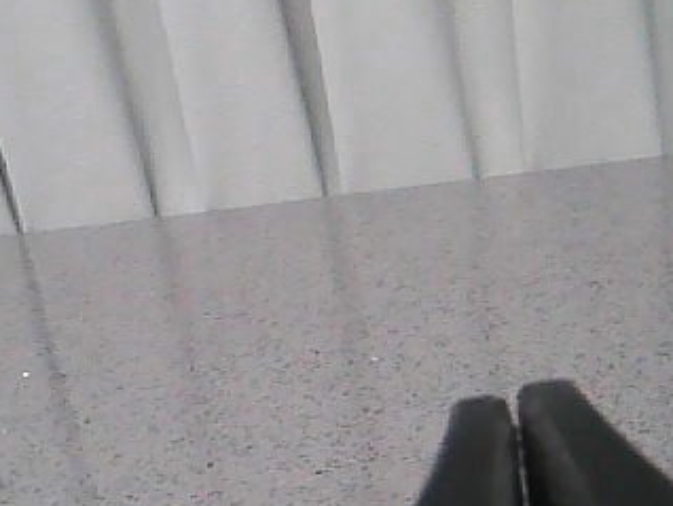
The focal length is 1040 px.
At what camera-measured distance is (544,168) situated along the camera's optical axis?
2.488 ft

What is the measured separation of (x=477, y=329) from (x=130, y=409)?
6.70 inches

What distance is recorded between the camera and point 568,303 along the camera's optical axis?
53.7 cm

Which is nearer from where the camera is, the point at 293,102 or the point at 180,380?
the point at 180,380

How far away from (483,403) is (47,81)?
0.73 metres

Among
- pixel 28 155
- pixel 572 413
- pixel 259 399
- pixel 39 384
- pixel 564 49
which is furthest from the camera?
pixel 28 155

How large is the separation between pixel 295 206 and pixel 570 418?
0.68 m

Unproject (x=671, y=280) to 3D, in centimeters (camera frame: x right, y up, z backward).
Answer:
(18.0, -1.5, -54.7)

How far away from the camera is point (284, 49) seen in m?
0.76

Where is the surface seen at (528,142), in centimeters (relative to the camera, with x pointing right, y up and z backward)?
(13.9, 8.0, -75.2)

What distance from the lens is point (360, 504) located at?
0.38m

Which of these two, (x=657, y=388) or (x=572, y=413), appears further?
(x=657, y=388)

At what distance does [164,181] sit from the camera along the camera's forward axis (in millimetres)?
806

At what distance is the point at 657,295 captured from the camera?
1.740ft

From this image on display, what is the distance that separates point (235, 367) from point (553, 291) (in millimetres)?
175

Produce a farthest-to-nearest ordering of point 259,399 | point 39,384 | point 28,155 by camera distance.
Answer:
point 28,155 > point 39,384 > point 259,399

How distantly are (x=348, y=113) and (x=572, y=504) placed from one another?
2.252 ft

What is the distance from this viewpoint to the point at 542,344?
19.41 inches

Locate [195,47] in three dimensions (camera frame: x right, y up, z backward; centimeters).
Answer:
(-10.0, 14.8, -76.2)

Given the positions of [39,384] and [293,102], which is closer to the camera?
[39,384]

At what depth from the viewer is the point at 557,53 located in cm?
72.5

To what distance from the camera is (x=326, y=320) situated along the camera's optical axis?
55.7 cm

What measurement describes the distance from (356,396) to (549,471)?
0.37 meters
